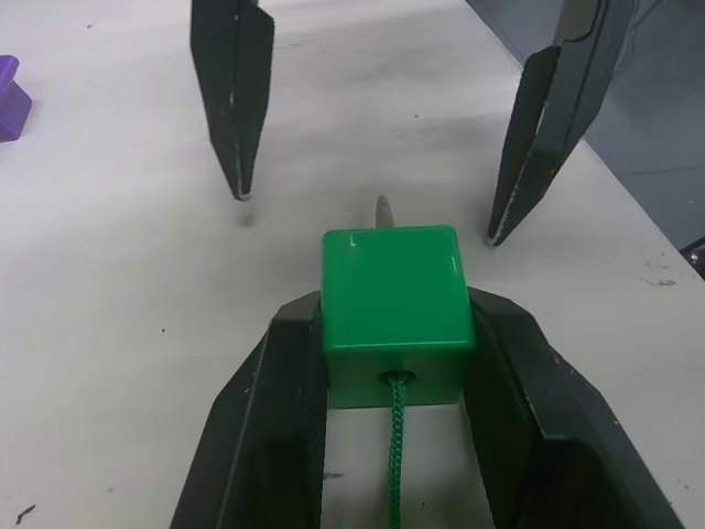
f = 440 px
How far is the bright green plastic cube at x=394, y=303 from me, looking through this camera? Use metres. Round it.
approx. 0.08 metres
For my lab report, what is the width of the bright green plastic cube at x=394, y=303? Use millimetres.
approx. 27 millimetres
